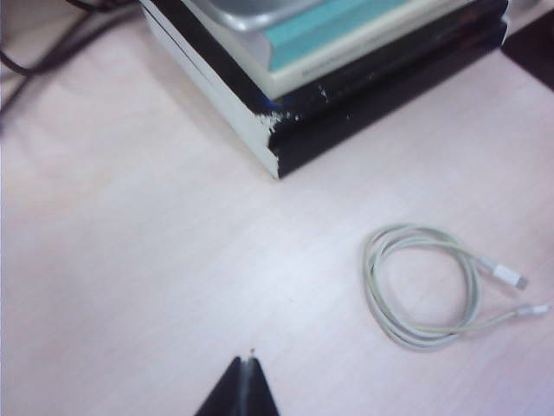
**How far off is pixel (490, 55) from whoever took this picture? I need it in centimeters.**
About 40.6 centimeters.

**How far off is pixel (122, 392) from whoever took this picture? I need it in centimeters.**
About 24.1 centimeters.

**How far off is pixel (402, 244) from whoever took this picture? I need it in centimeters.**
About 29.8 centimeters.

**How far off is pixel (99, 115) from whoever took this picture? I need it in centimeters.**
About 33.8 centimeters.

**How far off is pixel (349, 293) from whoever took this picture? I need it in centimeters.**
About 27.9 centimeters.

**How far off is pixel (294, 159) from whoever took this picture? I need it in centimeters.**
About 31.3 centimeters.

